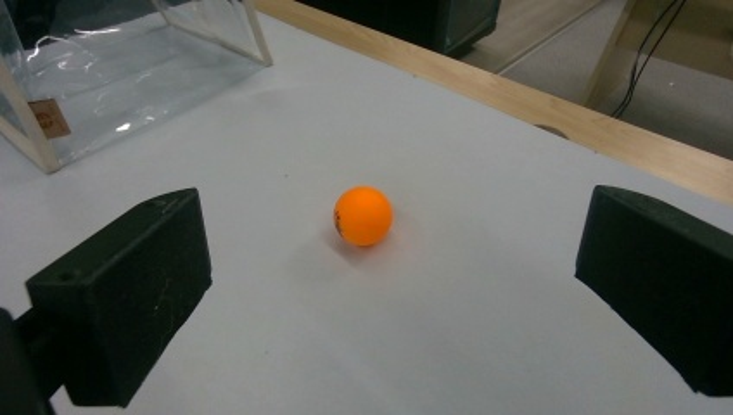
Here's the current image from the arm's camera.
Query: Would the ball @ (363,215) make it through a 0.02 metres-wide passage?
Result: No.
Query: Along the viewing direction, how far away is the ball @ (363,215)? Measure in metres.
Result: Approximately 0.240 metres.
